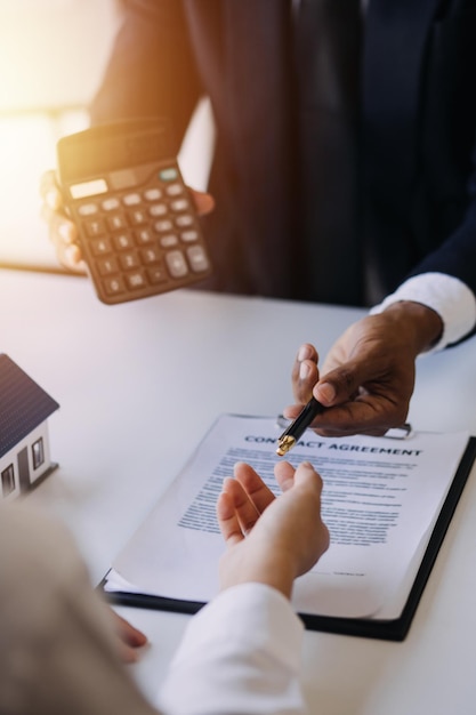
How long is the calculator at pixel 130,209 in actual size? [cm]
That's around 18.7 centimeters.

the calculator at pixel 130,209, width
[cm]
Close to 12.0 centimeters.

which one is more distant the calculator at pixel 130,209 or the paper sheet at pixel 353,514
I'd go with the calculator.

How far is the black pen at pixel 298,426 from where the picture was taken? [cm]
Estimated at 131.2 centimeters.

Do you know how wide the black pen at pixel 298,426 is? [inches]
About 0.5 inches across.

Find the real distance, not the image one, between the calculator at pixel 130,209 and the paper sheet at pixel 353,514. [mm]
504 millimeters or so.

